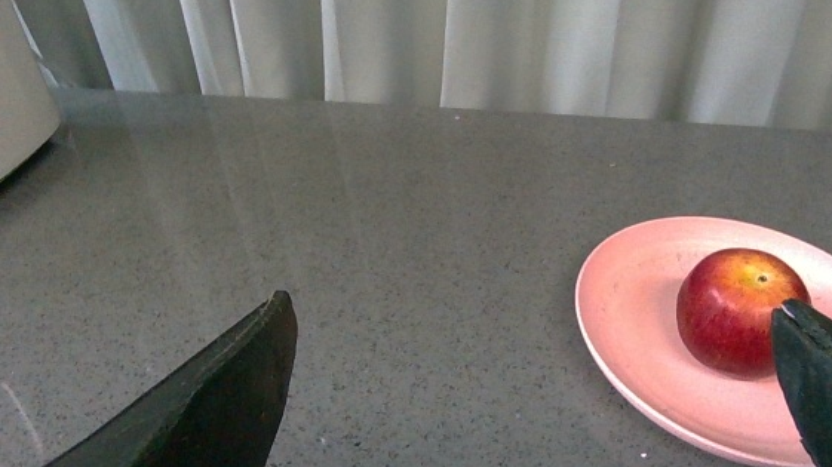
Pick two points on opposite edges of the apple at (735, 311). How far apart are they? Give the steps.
Real size ≈ 8.1 cm
Edges: (707, 365), (767, 253)
Size in pixels = sqrt((767 - 707)^2 + (365 - 253)^2) = 127 px
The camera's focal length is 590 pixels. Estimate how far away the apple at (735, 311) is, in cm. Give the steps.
Depth = focal length * real size / size in pixels = 590 * 8.1 / 127 = 37.6 cm
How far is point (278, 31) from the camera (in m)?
0.736
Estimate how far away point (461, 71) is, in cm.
72.7
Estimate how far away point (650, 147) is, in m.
0.666
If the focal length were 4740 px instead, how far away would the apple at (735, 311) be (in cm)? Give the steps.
Depth = focal length * real size / size in pixels = 4740 * 8.1 / 127 = 302.3 cm
